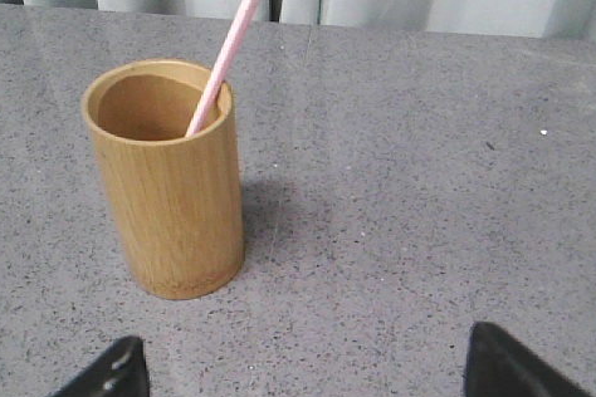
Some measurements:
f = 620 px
1. How far sideways must you move the gripper to be aligned with the thin pink chopstick in meters? Roughly is fine. Count right as positive.
-0.03
2. How far past the fingertips, in the pointing direction, is the thin pink chopstick in meters? Roughly is fine.
0.24
3. quick one: wrist camera frame, up or down for the fingers to point at the thin pink chopstick
up
